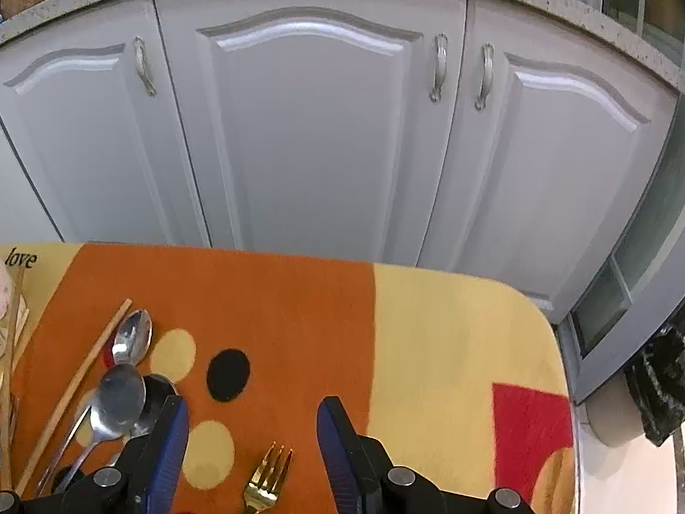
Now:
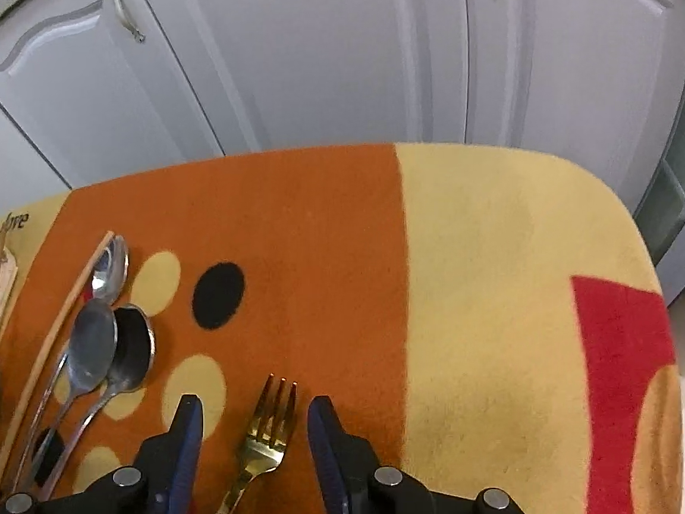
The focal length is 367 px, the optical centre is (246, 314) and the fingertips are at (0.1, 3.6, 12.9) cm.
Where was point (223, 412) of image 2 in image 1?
[232, 467]
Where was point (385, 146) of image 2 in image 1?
[366, 265]
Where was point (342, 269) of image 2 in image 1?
[326, 368]
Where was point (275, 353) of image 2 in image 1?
[274, 427]
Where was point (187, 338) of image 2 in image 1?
[202, 406]
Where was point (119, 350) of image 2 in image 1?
[145, 409]
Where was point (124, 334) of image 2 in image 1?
[150, 397]
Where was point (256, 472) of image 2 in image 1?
[258, 508]
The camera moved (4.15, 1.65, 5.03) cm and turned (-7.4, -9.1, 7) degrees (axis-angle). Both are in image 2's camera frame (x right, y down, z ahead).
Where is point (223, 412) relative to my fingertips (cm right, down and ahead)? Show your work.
Match in image 1: (232, 467)
Lens distortion: small
Without the rotation = (232, 467) rotated by (7.4, 9.1, -7) degrees = (305, 412)
Shift in x = 305 - 223 = 82 px
Pixels from centre = 305 - 246 = 59 px
Depth = (focal length * move right - pixels from centre * move ahead) / shift = (367 * 4.15 - 59 * 5.03) / 82 = (1523.05 - 296.77) / 82 = 1226.28 / 82 = 15.0 cm
Right of the camera = (x - centre x) * depth / focal length = (223 - 246) * 15.0 / 367 = -0.9 cm
Down from the camera = (y - centre y) * depth / focal length = (412 - 314) * 15.0 / 367 = 4.0 cm
From the fingertips = (right, down, depth) - fingertips = (-0.9, 4.0, 15.0) - (0.1, 3.6, 12.9) = (-1.0, 0.4, 2.1) cm
Between the fingers? no
